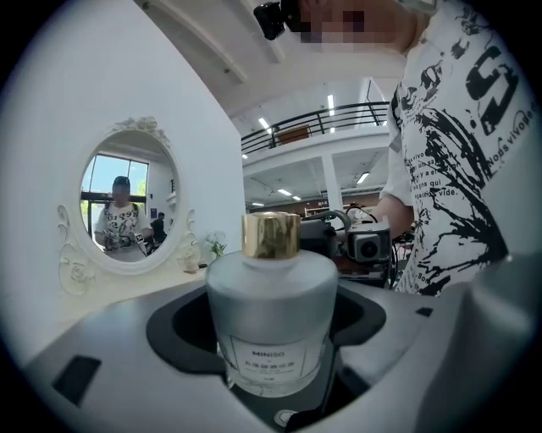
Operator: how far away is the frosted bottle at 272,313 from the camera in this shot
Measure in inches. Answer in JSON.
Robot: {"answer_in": 2.3}
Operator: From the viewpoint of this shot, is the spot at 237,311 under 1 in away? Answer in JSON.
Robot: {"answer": false}
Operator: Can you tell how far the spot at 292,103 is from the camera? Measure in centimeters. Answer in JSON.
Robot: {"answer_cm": 307.6}
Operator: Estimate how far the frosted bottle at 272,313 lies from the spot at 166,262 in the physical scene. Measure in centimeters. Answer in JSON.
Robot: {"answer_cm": 65.3}
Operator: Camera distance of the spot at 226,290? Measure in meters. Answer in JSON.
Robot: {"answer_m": 0.065}
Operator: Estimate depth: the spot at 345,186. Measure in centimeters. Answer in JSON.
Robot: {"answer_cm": 465.3}
